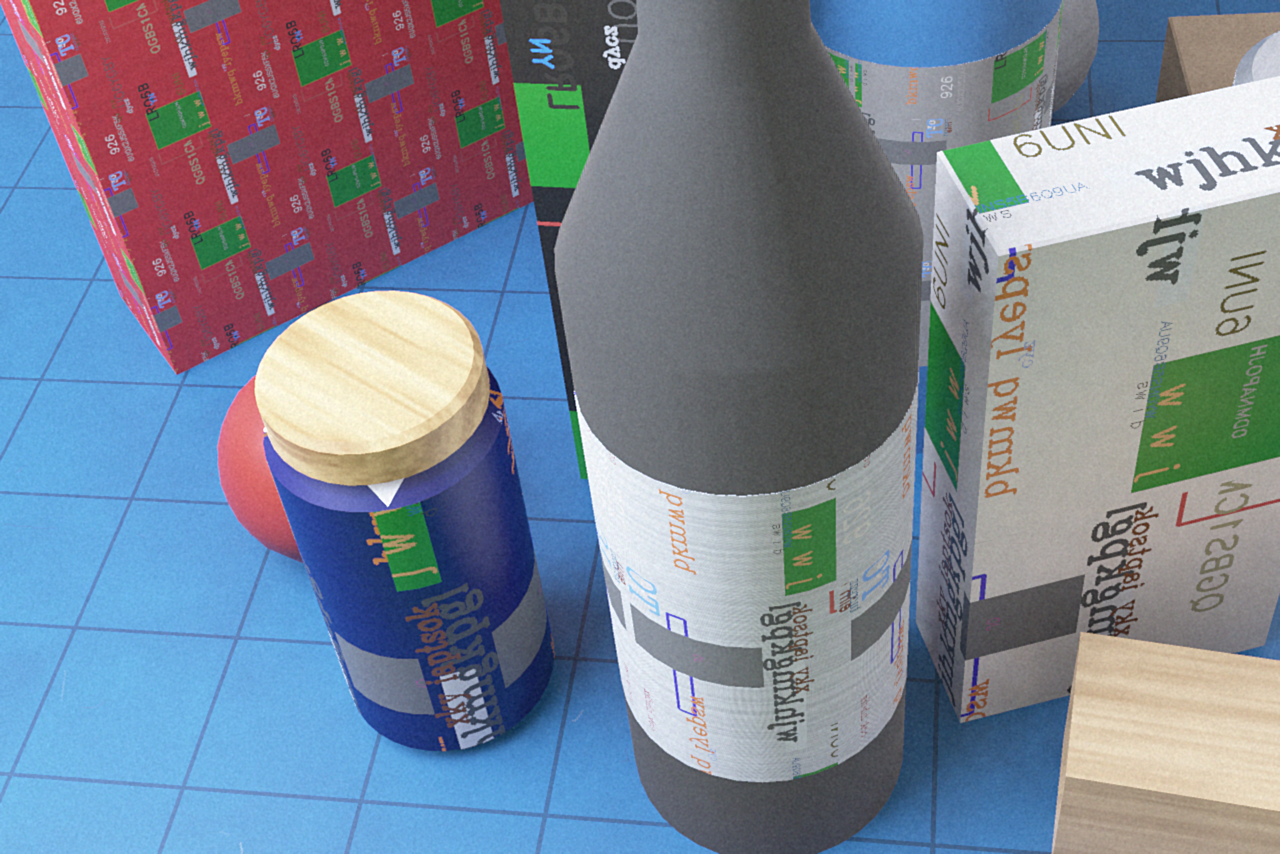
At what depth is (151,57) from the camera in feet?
1.773

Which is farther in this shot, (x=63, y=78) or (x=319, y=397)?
(x=63, y=78)

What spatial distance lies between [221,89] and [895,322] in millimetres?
298

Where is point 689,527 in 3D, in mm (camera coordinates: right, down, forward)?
(11, 21, 371)

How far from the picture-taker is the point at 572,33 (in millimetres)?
440

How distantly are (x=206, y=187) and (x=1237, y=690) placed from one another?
357mm

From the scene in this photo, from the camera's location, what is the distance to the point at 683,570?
384 mm

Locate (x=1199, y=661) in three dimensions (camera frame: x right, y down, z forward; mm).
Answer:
(142, 59, 443)

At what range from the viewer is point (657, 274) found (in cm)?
33.1

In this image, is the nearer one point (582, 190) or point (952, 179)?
point (582, 190)

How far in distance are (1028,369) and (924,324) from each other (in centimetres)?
13.0

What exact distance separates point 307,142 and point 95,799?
0.227 m

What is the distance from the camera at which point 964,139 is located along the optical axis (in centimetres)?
47.3

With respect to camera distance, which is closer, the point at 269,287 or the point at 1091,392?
the point at 1091,392

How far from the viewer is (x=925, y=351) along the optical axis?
530 mm

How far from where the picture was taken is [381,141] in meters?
0.610

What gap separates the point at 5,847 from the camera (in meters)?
0.493
